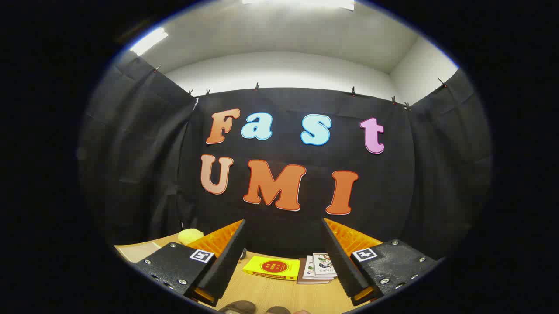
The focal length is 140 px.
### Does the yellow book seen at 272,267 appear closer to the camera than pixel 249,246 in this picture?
Yes

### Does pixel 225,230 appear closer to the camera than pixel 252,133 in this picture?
Yes

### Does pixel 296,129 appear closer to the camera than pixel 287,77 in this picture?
Yes

